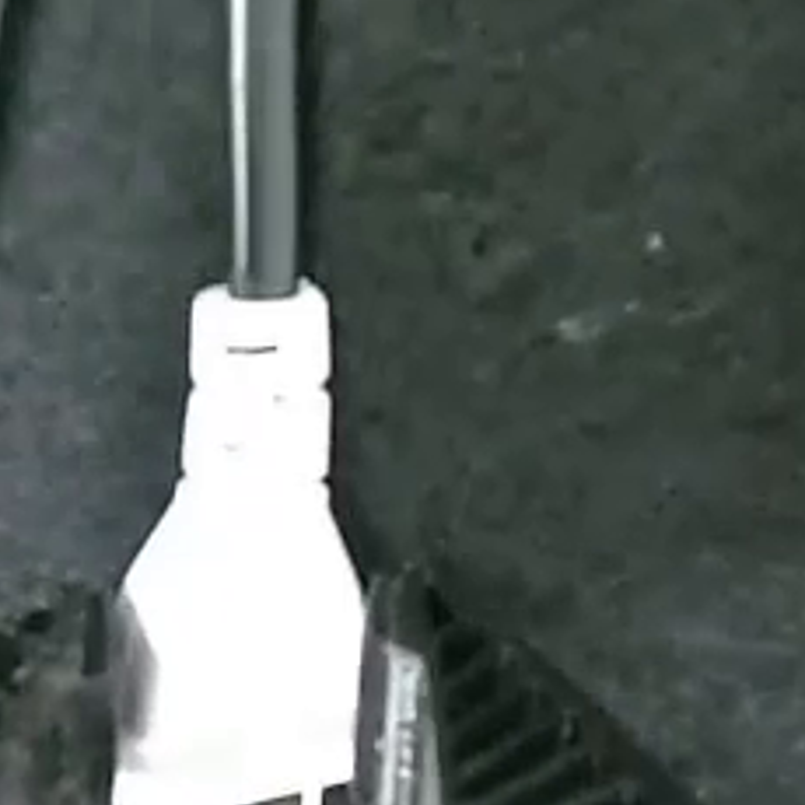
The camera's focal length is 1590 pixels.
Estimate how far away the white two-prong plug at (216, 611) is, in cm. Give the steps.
Real span ≈ 1.8 cm
Opposite edges: (126, 606), (360, 619)
Span in pixels = √((360 - 126)² + (619 - 606)²) = 234 px
Distance from the camera = focal length × real span / span in pixels = 1590 × 1.8 / 234 = 12.2 cm
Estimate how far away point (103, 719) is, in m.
0.124
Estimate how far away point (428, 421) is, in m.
0.118
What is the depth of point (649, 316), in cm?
11.1
